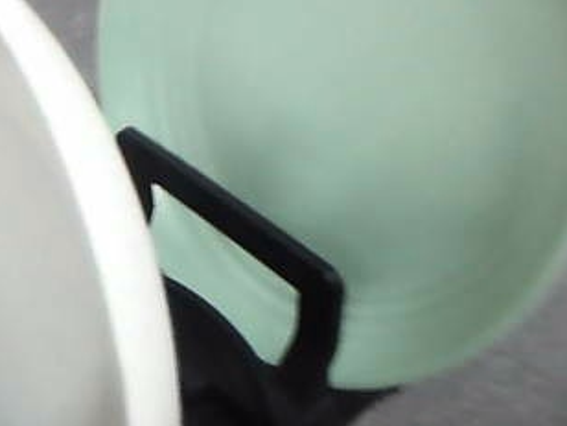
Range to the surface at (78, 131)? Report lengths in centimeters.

~14.3 centimeters

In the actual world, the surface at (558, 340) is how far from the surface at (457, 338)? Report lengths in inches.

~3.7 inches

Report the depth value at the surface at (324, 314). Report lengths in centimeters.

~26.4 centimeters

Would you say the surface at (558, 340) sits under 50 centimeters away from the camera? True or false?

True

